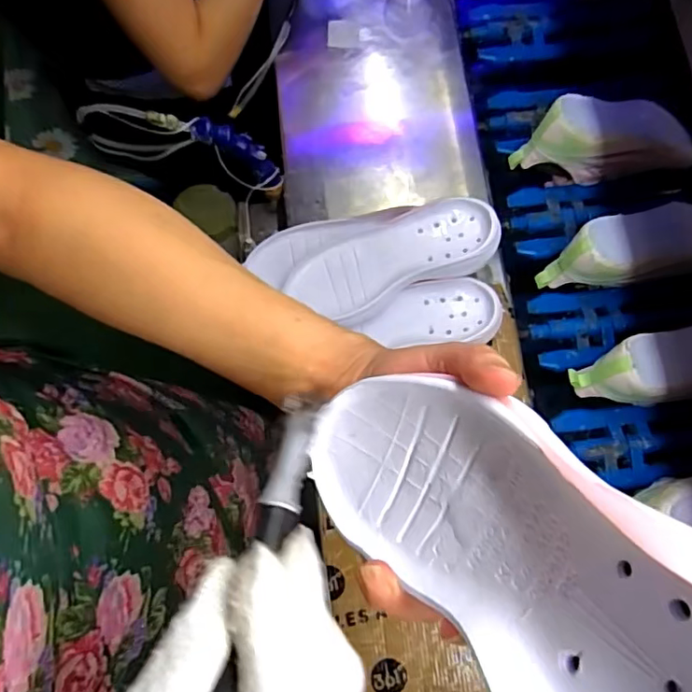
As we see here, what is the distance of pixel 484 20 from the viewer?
73.7cm

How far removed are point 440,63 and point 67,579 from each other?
2.146 feet

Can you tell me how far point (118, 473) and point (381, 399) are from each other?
197 millimetres

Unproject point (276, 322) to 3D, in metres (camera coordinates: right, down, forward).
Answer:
(-0.036, -0.012, 0.302)

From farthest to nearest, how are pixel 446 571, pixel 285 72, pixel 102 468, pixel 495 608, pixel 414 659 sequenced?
pixel 285 72
pixel 414 659
pixel 102 468
pixel 446 571
pixel 495 608

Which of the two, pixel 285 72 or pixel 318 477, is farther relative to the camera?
pixel 285 72

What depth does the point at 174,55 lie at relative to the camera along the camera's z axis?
2.100 feet

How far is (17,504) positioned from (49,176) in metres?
0.17

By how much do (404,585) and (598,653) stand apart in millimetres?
78

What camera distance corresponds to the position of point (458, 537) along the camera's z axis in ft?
0.70

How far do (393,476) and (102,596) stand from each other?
190 mm

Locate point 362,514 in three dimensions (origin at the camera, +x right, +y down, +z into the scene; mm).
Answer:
(8, 78, 261)

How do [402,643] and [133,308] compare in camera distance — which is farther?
[402,643]

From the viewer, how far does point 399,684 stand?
0.52 m

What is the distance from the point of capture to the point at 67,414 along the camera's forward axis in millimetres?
376

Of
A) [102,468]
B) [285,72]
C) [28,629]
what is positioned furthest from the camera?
[285,72]

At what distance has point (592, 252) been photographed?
56.4 centimetres

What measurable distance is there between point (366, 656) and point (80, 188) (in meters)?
0.47

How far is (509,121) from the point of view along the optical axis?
2.277 feet

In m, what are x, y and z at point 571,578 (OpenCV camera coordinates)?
(0.069, 0.071, 0.168)

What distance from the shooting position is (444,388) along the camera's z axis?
227 millimetres

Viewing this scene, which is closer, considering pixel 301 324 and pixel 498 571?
pixel 498 571

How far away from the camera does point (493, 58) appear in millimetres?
723
